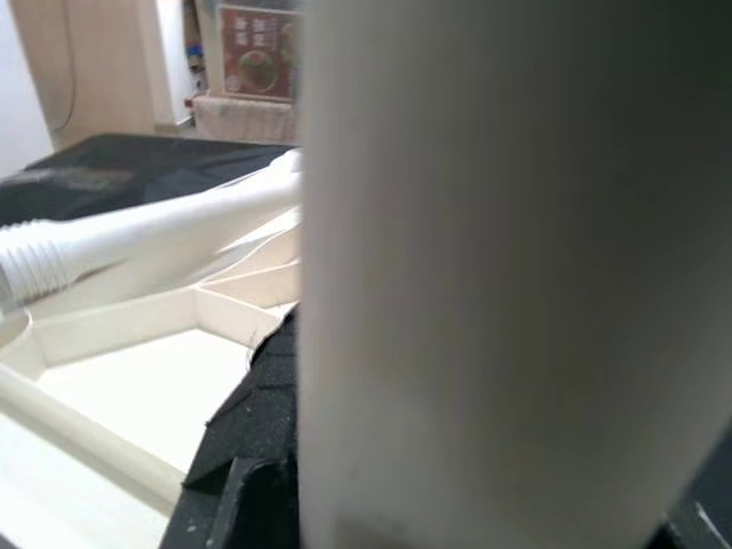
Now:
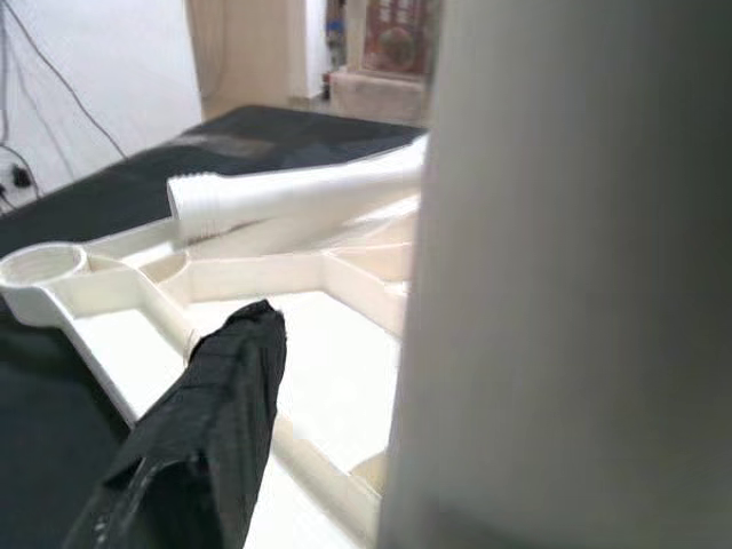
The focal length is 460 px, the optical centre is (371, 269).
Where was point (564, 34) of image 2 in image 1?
out of view
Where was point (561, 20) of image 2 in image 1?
out of view
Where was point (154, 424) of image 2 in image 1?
on the gripper
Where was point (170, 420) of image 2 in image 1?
on the gripper
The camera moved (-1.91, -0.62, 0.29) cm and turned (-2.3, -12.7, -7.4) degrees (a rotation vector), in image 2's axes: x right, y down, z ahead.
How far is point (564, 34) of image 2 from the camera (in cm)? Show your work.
In image 1: out of view, so can't triangulate
Depth by eye ≈ 5.8 cm
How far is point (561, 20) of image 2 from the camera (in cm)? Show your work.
In image 1: out of view, so can't triangulate
Depth by eye ≈ 5.8 cm
